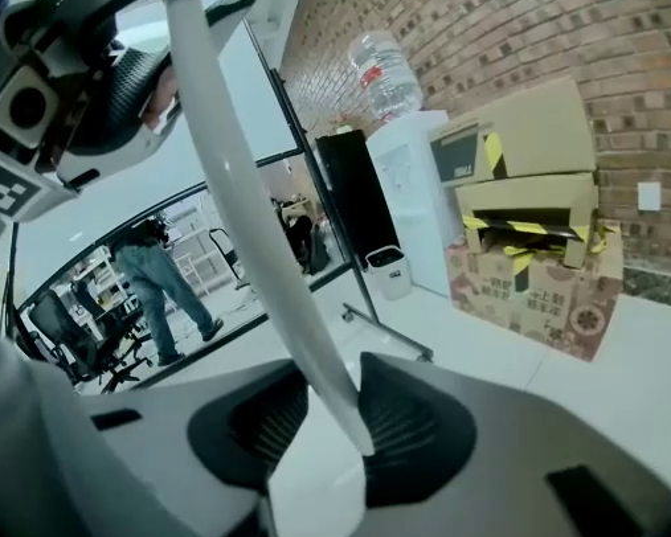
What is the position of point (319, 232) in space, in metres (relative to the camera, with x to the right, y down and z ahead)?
(-0.155, -0.354, 1.911)

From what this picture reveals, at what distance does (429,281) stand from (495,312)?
37.2 cm

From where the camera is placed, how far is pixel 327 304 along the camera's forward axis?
1.323m

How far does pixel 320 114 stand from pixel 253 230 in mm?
2171

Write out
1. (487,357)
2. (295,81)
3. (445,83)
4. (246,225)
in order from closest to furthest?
(246,225)
(487,357)
(445,83)
(295,81)

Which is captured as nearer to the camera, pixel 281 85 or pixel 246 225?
pixel 246 225

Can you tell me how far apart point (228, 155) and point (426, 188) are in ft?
2.619

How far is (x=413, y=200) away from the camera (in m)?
0.798

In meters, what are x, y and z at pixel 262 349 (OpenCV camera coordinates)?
(-0.442, 0.502, 1.144)

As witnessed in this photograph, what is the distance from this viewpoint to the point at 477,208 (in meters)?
0.521

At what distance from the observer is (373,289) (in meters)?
1.283

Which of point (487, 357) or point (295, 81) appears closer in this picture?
point (487, 357)

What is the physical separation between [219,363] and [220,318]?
2.704ft

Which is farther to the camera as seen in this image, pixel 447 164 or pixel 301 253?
pixel 301 253

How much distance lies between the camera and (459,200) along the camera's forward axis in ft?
1.861

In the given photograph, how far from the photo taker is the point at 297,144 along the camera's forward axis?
1.874 feet

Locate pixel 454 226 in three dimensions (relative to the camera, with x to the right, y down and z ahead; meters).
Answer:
(0.503, -0.170, 0.756)

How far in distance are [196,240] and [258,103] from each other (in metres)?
3.167

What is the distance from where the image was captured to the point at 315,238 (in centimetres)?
189.7

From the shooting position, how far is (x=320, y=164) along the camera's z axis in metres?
1.329

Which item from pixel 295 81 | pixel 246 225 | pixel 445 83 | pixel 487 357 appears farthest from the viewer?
pixel 295 81

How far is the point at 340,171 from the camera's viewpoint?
4.357ft

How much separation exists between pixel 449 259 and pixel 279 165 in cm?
251.6
